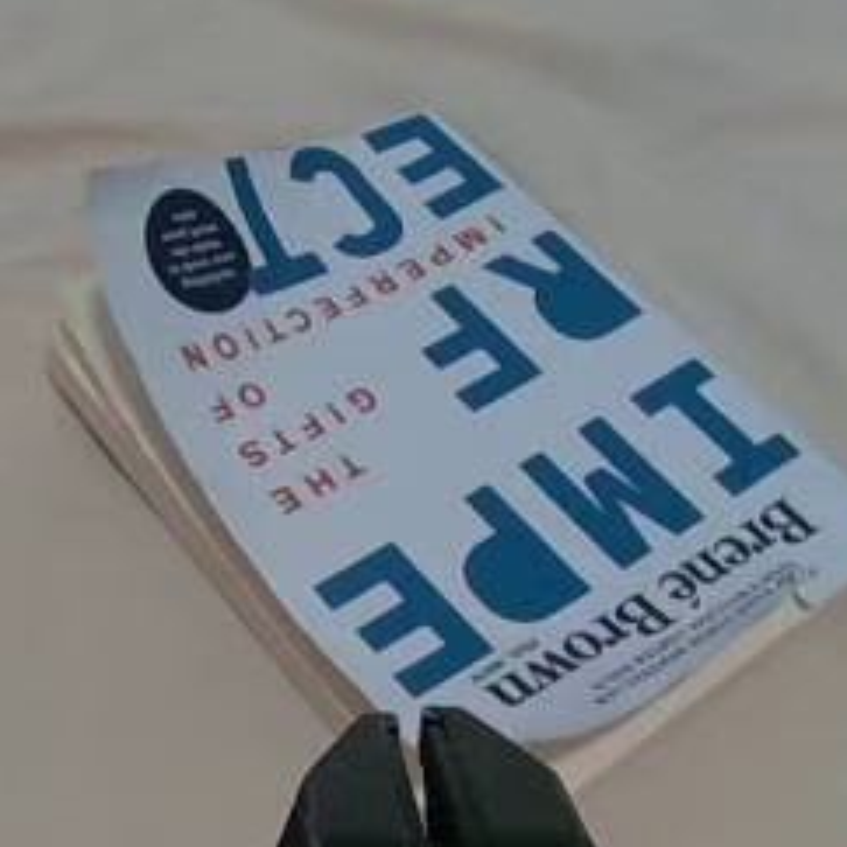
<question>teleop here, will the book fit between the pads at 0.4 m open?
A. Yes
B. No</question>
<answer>A</answer>
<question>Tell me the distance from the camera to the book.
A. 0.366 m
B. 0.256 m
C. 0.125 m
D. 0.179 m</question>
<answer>A</answer>
